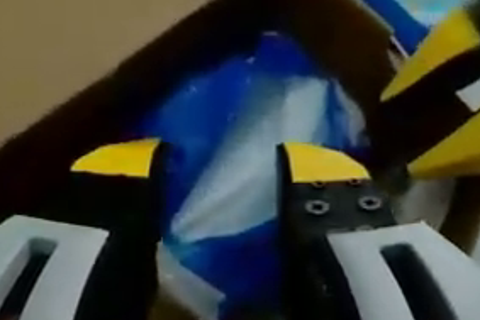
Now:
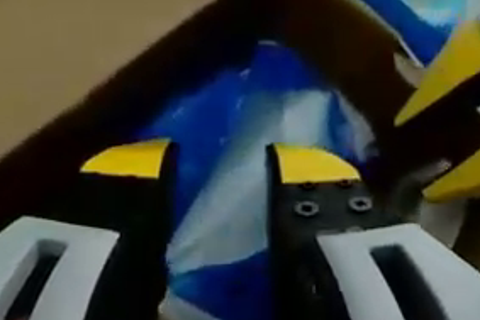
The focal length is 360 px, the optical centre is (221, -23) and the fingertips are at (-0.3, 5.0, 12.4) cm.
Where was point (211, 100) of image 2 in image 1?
[217, 83]
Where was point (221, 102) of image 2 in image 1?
[227, 85]
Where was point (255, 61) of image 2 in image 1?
[259, 50]
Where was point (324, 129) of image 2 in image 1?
[323, 115]
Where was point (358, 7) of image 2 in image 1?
[357, 4]
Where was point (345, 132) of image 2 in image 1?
[341, 119]
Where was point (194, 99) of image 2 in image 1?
[204, 80]
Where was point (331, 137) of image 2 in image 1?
[329, 123]
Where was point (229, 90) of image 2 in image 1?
[236, 74]
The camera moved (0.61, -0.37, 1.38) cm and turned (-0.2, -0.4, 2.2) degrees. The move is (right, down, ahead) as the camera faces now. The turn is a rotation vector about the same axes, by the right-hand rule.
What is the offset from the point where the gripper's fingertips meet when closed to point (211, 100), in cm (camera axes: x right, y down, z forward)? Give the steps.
Match in image 1: (217, 83)
Lens distortion: too large to triangulate
Estimated depth ≈ 13.6 cm
Right of the camera ≈ -0.4 cm
Down from the camera ≈ 4.9 cm
Offset = (right, down, depth) - fingertips = (-0.4, 4.9, 13.6) - (-0.3, 5.0, 12.4) = (-0.1, -0.1, 1.2) cm
Between the fingers? maybe
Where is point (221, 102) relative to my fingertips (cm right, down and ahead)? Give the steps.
Match in image 1: (227, 85)
Lens distortion: small
Without the rotation = (227, 85) rotated by (0.2, 0.4, -2.2) degrees = (234, 83)
Shift in y = 83 - 102 = -19 px
Pixels from centre = 83 - (-23) = 106 px
Depth = (focal length · move down - pixels from centre · move ahead) / shift = (360 · (-0.37) - 106 · 1.38) / (-19) = (-133.2 - 146.28) / (-19) = -279.48 / (-19) = 14.7 cm
Right of the camera ≈ 0.0 cm
Down from the camera ≈ 5.3 cm
Offset = (right, down, depth) - fingertips = (0.0, 5.3, 14.7) - (-0.3, 5.0, 12.4) = (0.3, 0.3, 2.3) cm
Between the fingers? no
